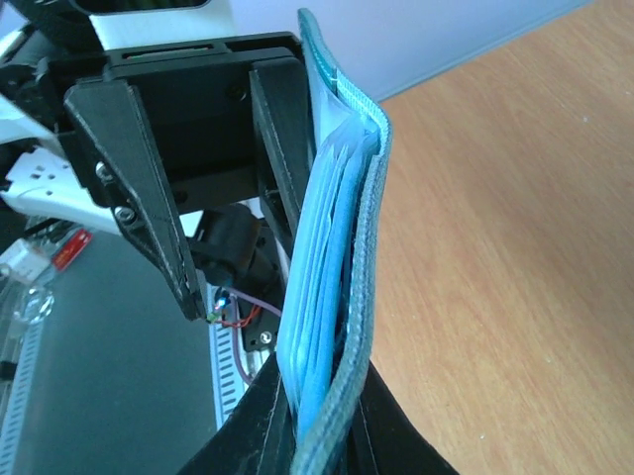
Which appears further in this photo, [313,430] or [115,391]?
[115,391]

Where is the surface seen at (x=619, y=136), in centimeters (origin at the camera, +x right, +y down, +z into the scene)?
(36.7, -11.9, 46.3)

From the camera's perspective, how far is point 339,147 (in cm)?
9.7

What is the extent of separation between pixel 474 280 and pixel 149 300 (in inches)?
18.83

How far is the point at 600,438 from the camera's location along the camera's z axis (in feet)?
1.092

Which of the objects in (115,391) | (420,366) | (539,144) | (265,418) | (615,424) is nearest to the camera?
(265,418)

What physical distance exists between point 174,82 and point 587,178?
1.599 ft

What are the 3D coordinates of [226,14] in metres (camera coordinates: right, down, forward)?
(-0.036, -0.089, 0.156)

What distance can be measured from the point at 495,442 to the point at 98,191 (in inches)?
15.31

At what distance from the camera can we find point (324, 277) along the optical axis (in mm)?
79

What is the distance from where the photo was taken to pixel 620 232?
16.12 inches

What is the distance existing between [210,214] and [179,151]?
284 millimetres

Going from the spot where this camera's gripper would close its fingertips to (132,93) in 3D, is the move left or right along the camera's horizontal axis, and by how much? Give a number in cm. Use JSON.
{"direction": "left", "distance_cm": 5.8}

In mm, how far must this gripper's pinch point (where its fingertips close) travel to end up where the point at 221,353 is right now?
454

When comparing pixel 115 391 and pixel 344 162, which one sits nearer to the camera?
pixel 344 162

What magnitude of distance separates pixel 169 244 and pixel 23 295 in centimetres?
77.9

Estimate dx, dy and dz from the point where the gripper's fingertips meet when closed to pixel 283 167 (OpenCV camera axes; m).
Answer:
(-0.010, -0.055, 0.028)

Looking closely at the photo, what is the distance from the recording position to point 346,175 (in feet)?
0.297

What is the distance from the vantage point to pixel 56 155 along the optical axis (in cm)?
40.0

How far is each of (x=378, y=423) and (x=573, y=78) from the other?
632 millimetres

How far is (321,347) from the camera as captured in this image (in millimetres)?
73

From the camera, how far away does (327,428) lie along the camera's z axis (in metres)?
0.062

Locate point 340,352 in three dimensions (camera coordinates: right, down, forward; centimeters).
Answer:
(0.5, 2.2, 7.4)

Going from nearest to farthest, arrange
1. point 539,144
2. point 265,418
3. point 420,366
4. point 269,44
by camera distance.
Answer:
1. point 265,418
2. point 269,44
3. point 420,366
4. point 539,144

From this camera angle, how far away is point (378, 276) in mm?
490

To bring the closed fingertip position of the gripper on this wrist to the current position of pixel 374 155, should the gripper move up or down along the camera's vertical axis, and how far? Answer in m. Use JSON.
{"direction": "up", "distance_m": 0.053}

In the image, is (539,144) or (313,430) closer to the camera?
(313,430)
